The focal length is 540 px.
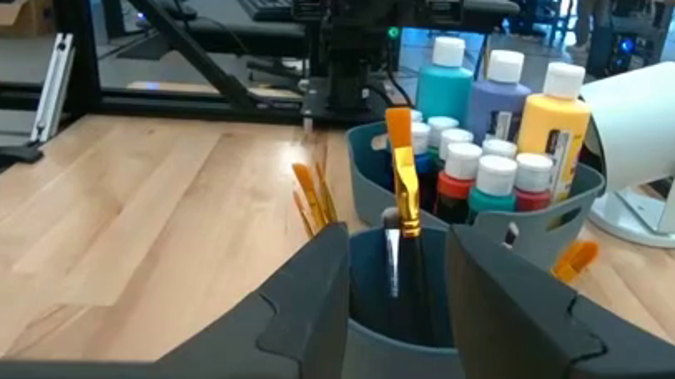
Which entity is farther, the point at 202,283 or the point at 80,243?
the point at 80,243

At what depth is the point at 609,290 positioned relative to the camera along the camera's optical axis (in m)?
0.423

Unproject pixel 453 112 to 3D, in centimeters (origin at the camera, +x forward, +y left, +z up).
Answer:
(48.3, -10.5, 7.0)

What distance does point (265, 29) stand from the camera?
1.102 metres

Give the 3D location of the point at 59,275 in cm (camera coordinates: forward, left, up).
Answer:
(40.4, 20.6, -6.3)

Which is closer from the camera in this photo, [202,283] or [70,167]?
[202,283]

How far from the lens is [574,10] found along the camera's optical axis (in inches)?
172.34

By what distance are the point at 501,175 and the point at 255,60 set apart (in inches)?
33.32

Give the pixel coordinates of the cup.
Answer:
(403, 315)

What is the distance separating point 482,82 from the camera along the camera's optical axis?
1.456 ft

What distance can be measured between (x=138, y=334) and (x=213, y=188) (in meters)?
0.224

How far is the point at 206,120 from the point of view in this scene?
2.431 ft

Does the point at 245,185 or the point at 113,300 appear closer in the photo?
the point at 113,300

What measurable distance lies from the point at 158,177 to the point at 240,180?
0.085 m

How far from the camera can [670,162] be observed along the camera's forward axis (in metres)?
0.460

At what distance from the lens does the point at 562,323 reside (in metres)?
0.066

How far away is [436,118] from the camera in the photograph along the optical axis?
0.471m

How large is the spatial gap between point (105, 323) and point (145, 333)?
3.0 centimetres
